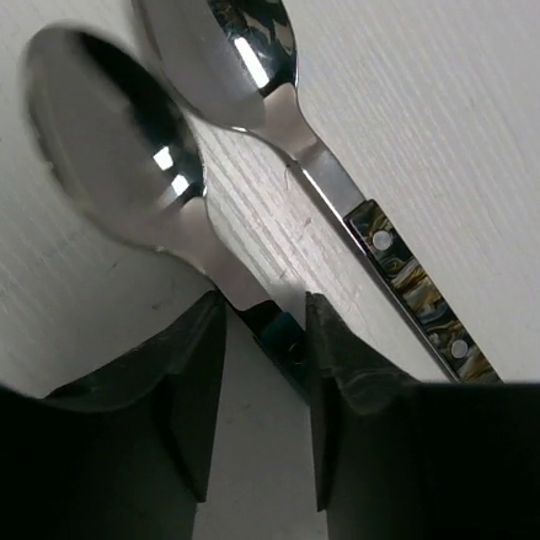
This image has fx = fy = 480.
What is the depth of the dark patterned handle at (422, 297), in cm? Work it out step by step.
Real span ≈ 1.3 cm
Opposite edges: (406, 309), (437, 288)
Span in the image = √((437 − 406)² + (309 − 288)²) = 37 px
Depth = focal length × real span ÷ span in the image = 480 × 1.3 ÷ 37 = 16.9 cm
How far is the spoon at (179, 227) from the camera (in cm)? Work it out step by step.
Real span ≈ 13.4 cm
Opposite edges: (34, 34), (303, 392)
Span in the image = √((303 − 34)² + (392 − 34)²) = 448 px
Depth = focal length × real span ÷ span in the image = 480 × 13.4 ÷ 448 = 14.4 cm
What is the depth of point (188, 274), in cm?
14.9
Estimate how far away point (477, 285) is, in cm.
16.9
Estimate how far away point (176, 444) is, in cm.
7.8
